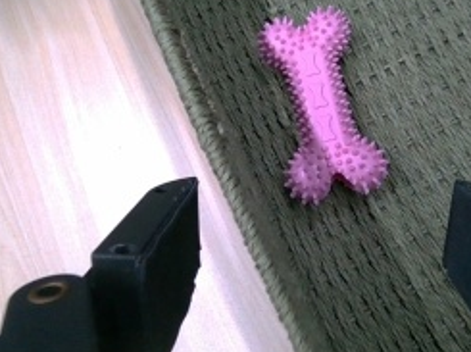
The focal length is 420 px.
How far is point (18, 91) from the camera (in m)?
0.311
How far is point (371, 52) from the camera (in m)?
0.275
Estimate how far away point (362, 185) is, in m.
0.231
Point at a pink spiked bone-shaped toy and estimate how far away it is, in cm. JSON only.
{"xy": [300, 49], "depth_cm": 24.9}
